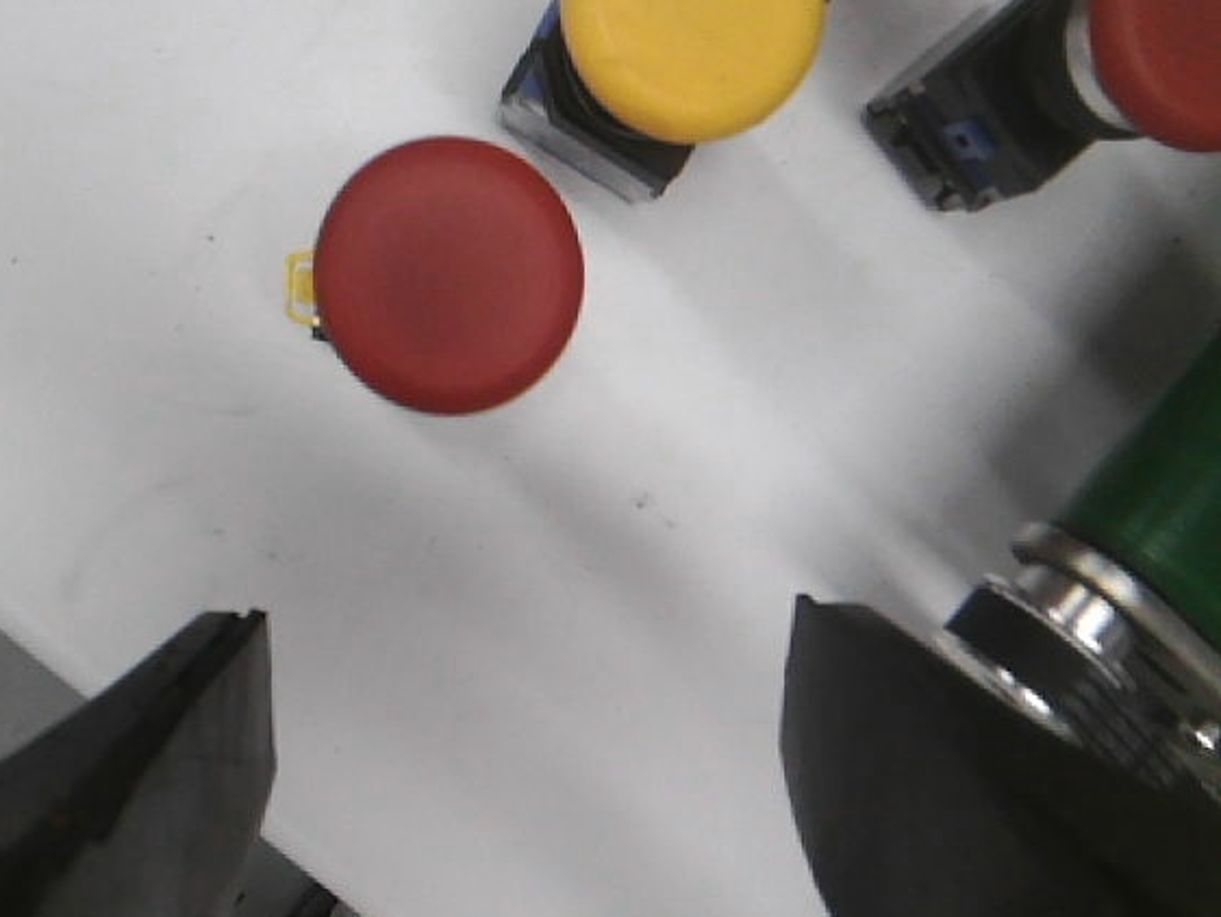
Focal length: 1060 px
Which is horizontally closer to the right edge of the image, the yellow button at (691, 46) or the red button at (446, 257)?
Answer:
the yellow button
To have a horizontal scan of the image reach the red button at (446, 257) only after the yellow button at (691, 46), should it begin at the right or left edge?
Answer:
right
